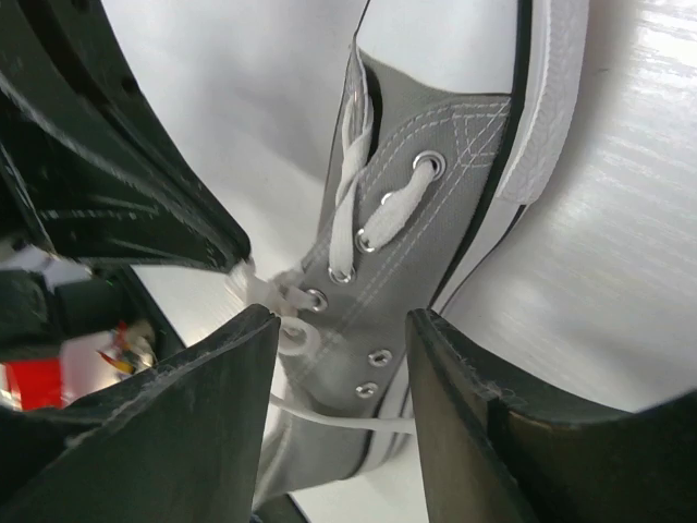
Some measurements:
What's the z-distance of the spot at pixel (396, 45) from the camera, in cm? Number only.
15.0

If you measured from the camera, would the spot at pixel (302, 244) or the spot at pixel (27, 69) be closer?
spot at pixel (27, 69)

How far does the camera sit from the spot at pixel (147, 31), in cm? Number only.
38.3

